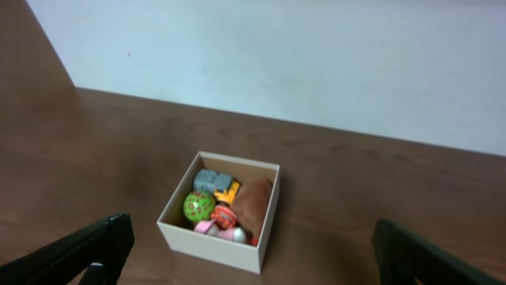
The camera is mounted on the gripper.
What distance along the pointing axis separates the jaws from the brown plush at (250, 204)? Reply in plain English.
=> In the pointing direction, the distance still to close between the jaws and the brown plush at (250, 204) is 331 millimetres.
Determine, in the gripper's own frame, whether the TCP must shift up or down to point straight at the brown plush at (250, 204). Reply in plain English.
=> To aim directly at the brown plush at (250, 204), the end effector must shift, in its own frame, down.
